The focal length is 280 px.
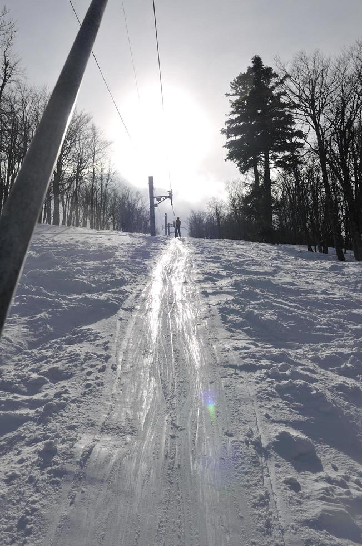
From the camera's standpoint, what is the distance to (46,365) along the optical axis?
140 inches

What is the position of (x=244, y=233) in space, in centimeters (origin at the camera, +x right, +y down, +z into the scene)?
(1078, -676, 4712)

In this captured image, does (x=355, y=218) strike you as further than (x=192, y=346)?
Yes

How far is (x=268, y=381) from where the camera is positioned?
3244mm

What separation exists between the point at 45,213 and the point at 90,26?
97.2 ft

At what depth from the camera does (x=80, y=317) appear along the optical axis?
5051 mm

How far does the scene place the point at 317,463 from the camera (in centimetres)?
221

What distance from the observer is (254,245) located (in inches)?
605

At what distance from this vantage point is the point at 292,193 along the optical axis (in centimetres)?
2247

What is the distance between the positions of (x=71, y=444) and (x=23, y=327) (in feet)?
9.19

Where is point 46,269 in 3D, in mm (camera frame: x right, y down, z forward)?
(-3476, -93, 7156)

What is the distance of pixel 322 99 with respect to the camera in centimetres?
1399

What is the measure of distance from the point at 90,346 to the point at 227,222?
5735 cm

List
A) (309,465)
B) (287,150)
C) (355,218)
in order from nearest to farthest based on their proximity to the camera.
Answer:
(309,465) → (355,218) → (287,150)

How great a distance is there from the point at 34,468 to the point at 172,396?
4.57ft

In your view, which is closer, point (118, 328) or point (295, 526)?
point (295, 526)

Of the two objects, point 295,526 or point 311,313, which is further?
point 311,313

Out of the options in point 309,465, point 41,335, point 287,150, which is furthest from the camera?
point 287,150

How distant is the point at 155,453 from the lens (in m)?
2.30

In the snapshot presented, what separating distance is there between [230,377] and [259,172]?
23.6 meters

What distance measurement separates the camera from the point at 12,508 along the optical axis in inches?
71.9

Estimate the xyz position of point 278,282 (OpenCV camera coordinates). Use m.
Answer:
(2.59, 0.26, 7.34)

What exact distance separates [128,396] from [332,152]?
1533cm
